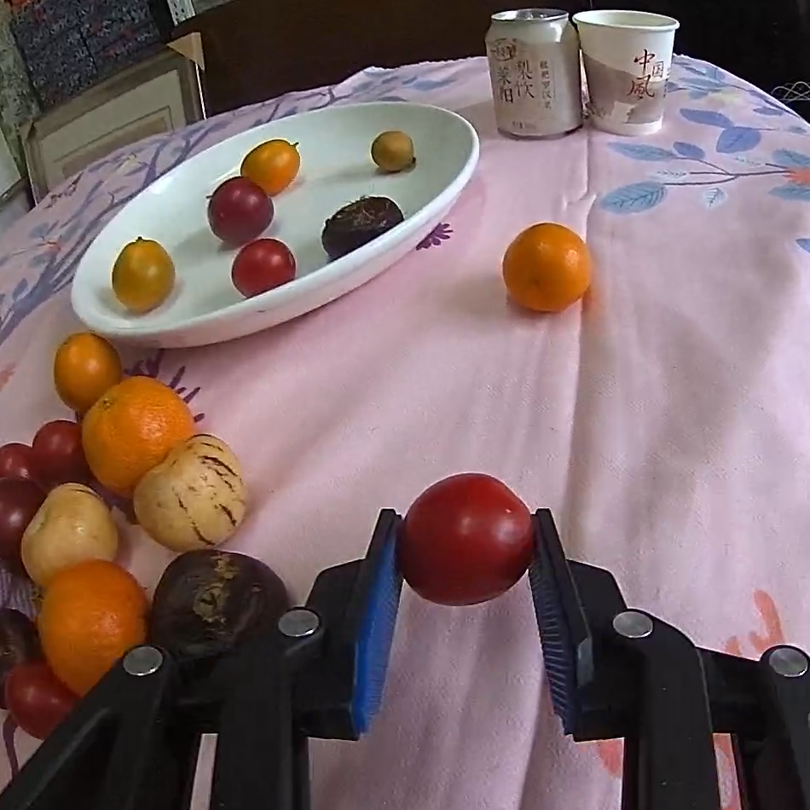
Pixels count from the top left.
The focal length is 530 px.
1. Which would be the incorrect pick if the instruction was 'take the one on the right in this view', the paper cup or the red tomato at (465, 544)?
the red tomato
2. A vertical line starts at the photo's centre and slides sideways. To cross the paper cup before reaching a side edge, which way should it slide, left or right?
right
